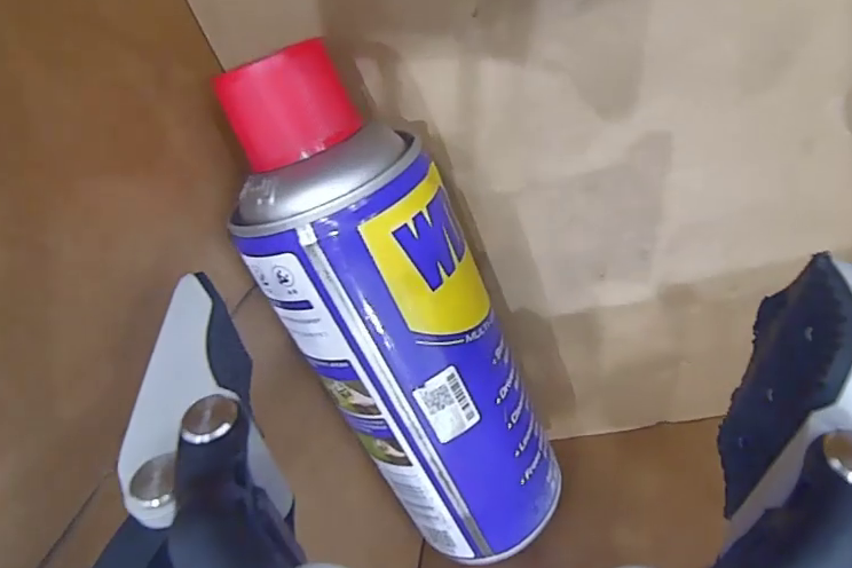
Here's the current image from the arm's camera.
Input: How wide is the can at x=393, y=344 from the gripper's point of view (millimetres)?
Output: Roughly 59 millimetres
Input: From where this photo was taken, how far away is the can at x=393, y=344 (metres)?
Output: Roughly 0.160 metres
